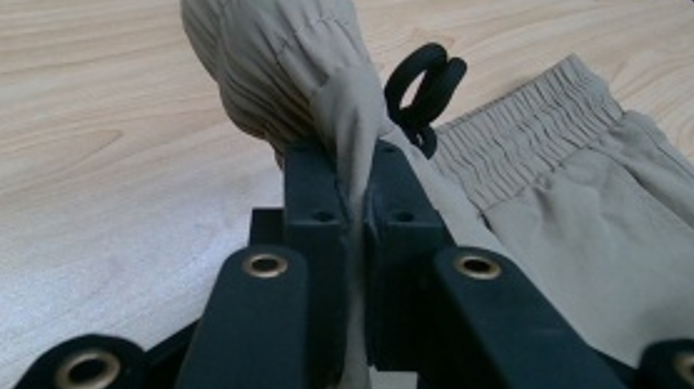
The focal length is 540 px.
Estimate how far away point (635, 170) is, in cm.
32.3
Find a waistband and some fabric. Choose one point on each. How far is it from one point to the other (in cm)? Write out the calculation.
Waistband: pixel (508, 143), depth ≈ 31.6 cm
Fabric: pixel (562, 188), depth ≈ 30.3 cm
Difference across the image ≈ 3.6 cm
Depth difference = 31.6 - 30.3 = 1.3 cm
Straight-line distance = √(difference across the image² + depth difference²) = √(3.6² + 1.3²) = 3.8 cm
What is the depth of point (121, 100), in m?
0.271
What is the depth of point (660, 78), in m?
0.406
